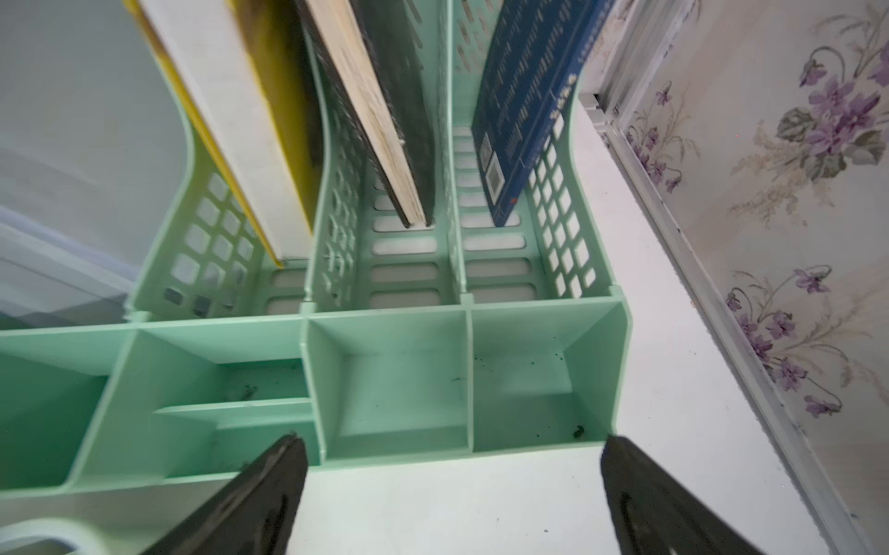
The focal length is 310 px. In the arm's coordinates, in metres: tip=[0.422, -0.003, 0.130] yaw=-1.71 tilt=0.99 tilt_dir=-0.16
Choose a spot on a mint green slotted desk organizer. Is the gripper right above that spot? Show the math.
Mint green slotted desk organizer: at (395, 385)
Where the gripper would land: (439, 462)
Gap right in the picture ≈ -0.029 m
Gap up in the picture ≈ 0.039 m
Picture right, in the arm's axes = (cos(yaw), sin(yaw)) = (cos(-1.71), sin(-1.71)) = (-0.139, -0.990)
Picture up, in the arm's axes = (-sin(yaw), cos(yaw)) = (0.990, -0.139)
Move = gap right * picture right + gap up * picture up = -0.029 * (-0.139, -0.990) + 0.039 * (0.990, -0.139) = (0.043, 0.023) m
Target = tip + move = (0.422, -0.003) + (0.043, 0.023) = (0.465, 0.020) m
Distance to move = sqrt(0.043^2 + 0.023^2) = 0.049 m
Lined up (within 0.02 m)? 0.049 >= 0.02, so no
